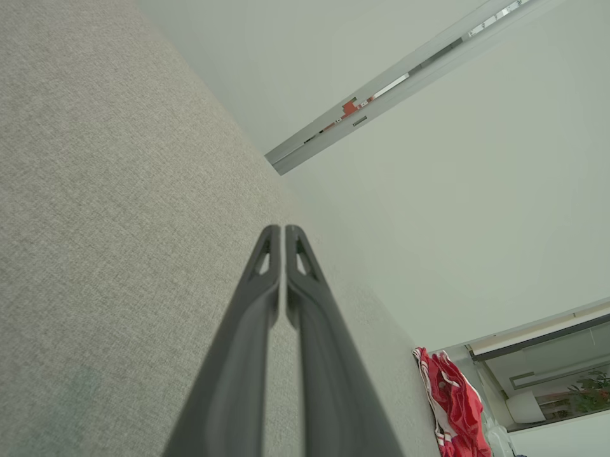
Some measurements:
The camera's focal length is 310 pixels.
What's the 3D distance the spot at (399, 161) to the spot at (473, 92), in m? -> 0.211
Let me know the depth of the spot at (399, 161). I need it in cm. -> 80.2
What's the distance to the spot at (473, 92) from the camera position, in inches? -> 27.7
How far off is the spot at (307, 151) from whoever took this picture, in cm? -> 78.8
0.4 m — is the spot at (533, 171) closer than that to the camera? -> No
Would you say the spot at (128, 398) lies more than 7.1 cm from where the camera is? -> Yes
